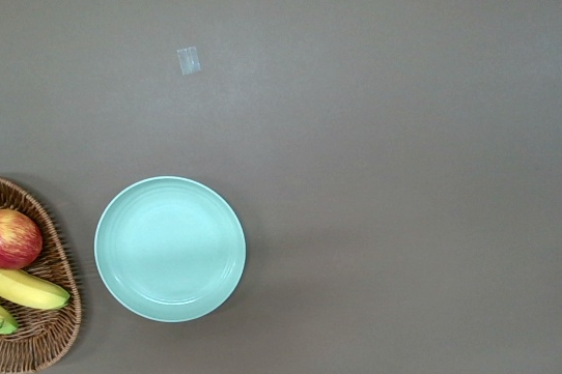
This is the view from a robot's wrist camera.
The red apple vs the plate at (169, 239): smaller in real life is the red apple.
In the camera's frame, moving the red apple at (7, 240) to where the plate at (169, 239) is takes 178 mm right, 2 mm up and 79 mm forward.
